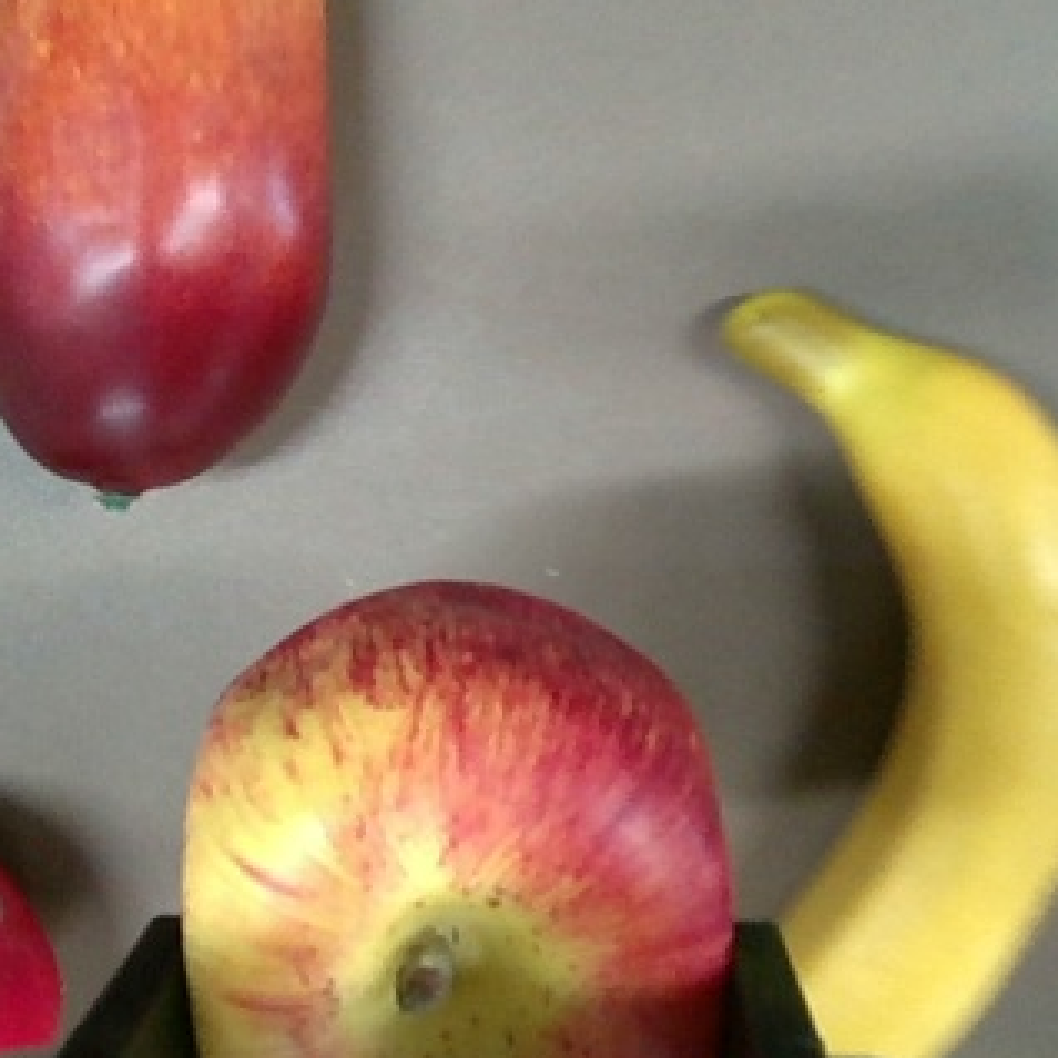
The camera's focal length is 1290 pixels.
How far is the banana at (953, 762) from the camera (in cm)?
25.3
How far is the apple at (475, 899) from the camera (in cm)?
14.2
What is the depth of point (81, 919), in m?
0.29
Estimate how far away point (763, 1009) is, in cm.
13.5
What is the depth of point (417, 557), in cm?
27.8
